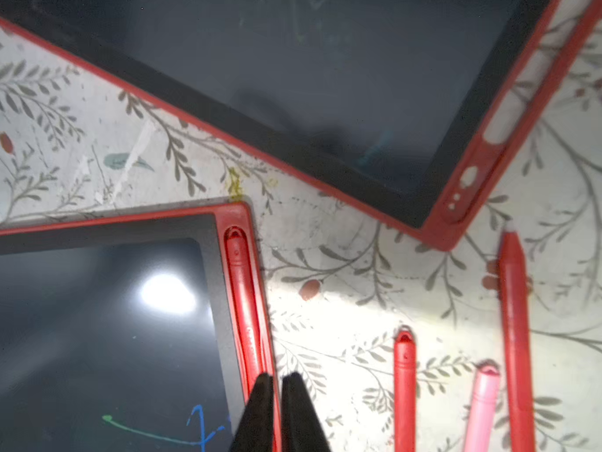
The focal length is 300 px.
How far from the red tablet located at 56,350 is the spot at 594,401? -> About 251 millimetres, straight-line.
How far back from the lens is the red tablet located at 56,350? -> It's about 148 millimetres away.
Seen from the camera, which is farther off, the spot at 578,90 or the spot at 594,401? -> The spot at 594,401 is further away.
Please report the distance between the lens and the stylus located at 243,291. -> 131 millimetres.
